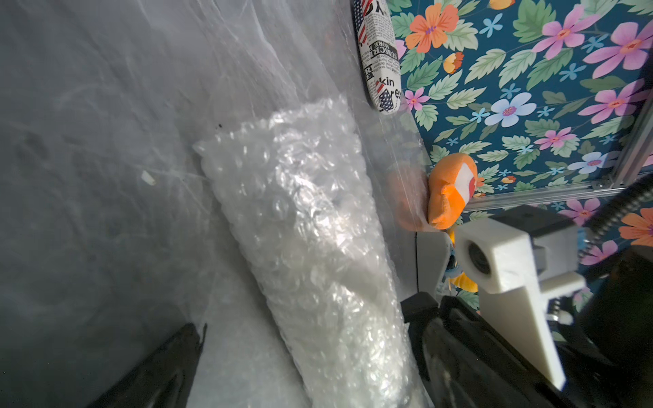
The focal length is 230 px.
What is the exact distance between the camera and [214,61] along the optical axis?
125 millimetres

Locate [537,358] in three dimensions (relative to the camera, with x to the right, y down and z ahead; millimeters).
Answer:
(125, 81, 129)

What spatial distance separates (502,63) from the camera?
432 millimetres

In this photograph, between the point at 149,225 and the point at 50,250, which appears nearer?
the point at 50,250

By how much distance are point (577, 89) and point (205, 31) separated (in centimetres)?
67.4

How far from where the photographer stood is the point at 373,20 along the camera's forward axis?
10.93 inches

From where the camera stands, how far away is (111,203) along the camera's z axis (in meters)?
0.084

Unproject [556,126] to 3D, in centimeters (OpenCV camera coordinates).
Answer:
(54.7, -16.9, 52.0)

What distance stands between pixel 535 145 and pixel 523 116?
0.111 m

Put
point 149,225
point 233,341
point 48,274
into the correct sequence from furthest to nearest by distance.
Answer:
point 233,341, point 149,225, point 48,274

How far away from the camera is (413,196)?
0.416 m

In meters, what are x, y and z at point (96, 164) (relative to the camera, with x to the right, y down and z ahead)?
(-0.079, -0.014, 0.082)

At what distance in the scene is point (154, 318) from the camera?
89 mm

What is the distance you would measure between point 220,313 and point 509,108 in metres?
0.661

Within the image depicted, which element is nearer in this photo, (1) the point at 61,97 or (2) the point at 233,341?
(1) the point at 61,97

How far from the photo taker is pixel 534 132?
540mm

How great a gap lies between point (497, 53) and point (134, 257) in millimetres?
592

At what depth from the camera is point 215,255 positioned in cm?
11.0

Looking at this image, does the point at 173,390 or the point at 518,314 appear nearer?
the point at 173,390

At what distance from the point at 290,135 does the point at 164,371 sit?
3.38 inches

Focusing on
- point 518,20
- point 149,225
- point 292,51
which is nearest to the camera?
point 149,225

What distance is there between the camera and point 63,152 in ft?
0.250

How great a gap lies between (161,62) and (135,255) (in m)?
0.081
